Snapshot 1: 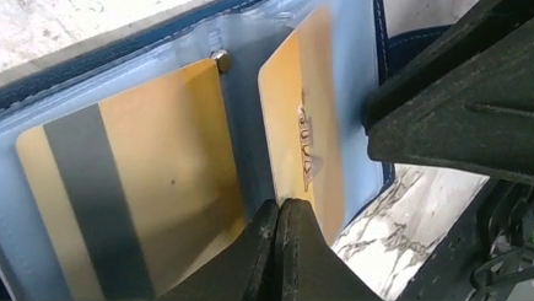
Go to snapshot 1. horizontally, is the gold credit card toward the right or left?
left
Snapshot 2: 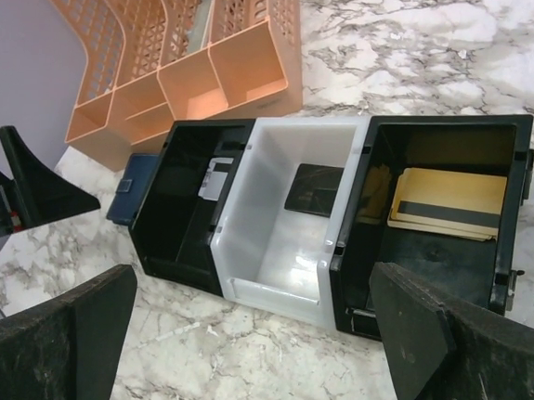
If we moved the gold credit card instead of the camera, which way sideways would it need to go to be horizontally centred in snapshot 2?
left
